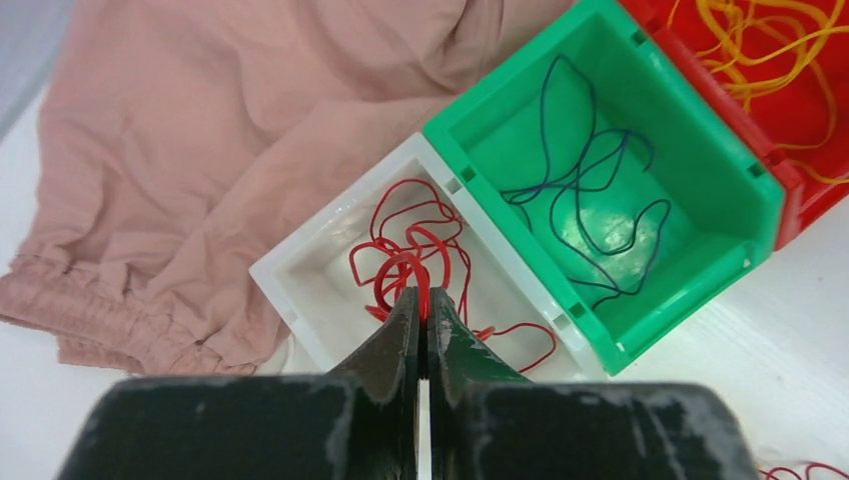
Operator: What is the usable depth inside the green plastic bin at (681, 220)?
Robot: roughly 7.5 cm
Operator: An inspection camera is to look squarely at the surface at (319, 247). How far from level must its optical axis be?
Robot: roughly 3°
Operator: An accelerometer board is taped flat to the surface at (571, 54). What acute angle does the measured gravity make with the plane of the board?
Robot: roughly 6°
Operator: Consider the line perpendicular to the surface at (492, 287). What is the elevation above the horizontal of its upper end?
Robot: roughly 86°
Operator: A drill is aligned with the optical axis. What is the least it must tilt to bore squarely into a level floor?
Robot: roughly 7°
